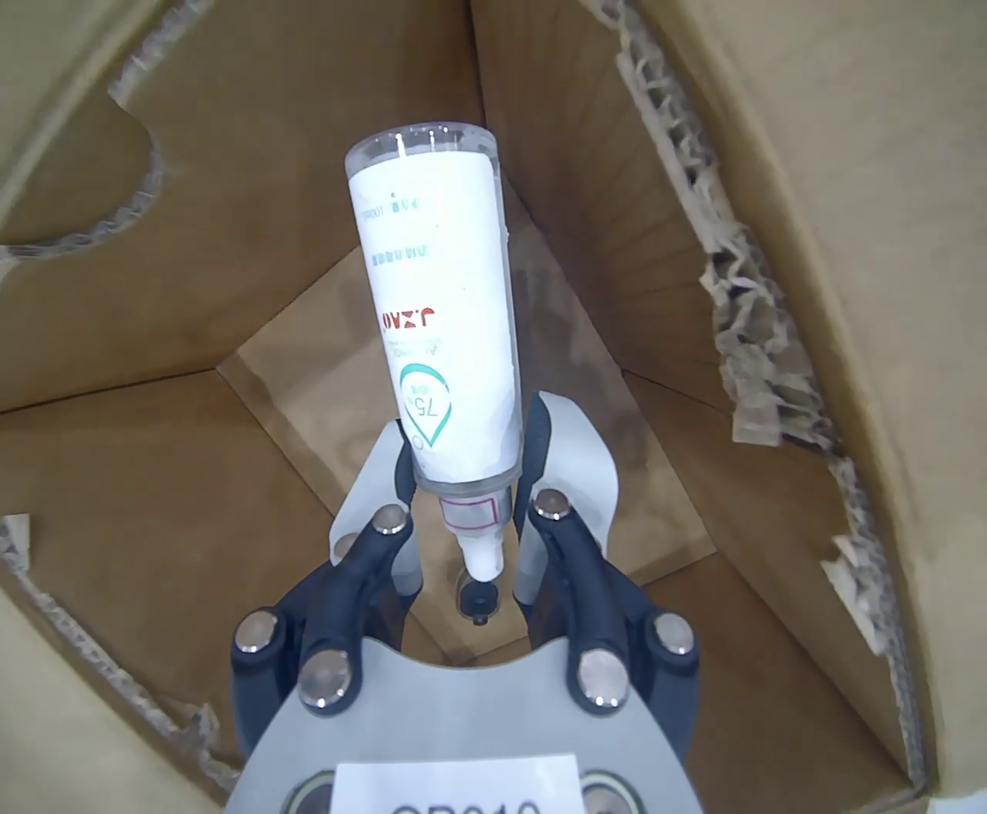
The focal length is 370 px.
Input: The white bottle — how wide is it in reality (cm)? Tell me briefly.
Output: Around 3.5 centimetres across.
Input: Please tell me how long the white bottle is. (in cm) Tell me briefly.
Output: Best guess, 13.3 centimetres.
